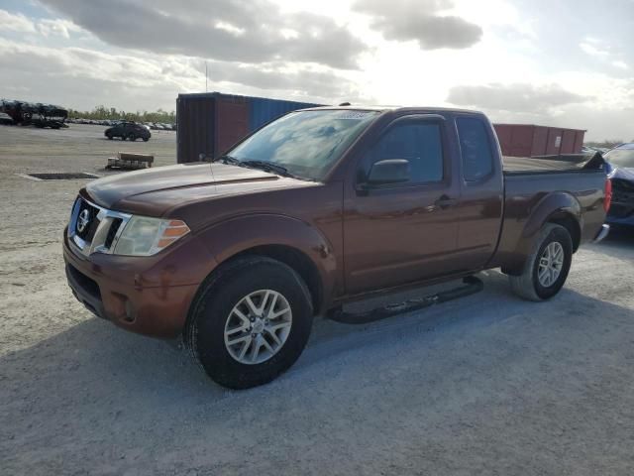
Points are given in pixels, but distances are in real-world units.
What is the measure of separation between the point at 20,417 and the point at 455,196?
3.37 metres

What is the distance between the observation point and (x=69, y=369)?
3387 mm

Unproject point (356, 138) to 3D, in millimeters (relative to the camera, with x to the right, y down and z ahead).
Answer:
(287, -730, 3732)

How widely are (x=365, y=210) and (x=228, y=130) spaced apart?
1092cm

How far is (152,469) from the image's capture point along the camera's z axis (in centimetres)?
250

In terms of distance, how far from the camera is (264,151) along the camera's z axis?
14.0 feet

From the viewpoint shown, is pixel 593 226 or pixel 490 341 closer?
pixel 490 341

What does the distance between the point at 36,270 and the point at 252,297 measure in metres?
3.23

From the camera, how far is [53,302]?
445 centimetres

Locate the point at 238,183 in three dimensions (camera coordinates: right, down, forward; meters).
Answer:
(-0.53, -0.36, 3.41)

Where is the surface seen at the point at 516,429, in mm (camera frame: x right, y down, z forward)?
(1163, 1117, 2969)

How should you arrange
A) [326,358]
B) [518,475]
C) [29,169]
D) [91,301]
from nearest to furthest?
[518,475]
[91,301]
[326,358]
[29,169]

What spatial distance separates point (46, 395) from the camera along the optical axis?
10.1 feet

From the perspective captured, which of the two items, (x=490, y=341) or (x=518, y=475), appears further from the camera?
(x=490, y=341)

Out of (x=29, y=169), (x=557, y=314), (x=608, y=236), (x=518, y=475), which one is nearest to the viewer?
(x=518, y=475)

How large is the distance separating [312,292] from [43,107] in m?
53.7

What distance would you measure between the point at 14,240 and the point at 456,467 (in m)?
6.04

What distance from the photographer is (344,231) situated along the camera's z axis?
140 inches

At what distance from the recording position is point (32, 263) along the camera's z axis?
5.49 m

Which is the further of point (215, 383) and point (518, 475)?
point (215, 383)

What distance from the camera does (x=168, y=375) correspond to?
3.39 m

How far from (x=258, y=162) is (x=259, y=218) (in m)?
1.06

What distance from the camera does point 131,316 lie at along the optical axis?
297cm
